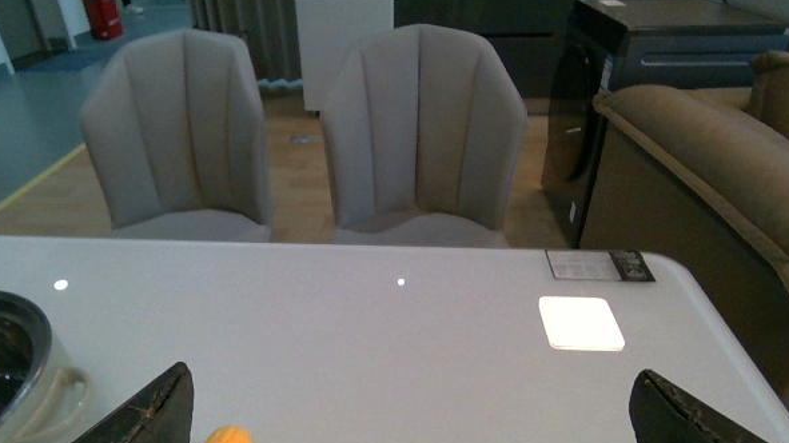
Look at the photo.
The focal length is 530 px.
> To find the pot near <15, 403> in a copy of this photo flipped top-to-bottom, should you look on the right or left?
Left
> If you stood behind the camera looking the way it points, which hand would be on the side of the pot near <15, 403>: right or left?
Left
